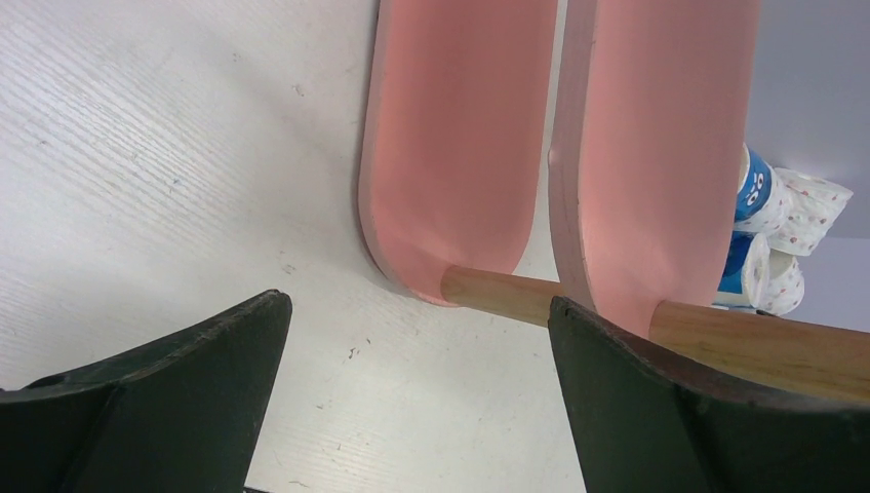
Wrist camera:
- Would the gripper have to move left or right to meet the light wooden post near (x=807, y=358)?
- right
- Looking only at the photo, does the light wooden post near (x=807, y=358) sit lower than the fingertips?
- yes
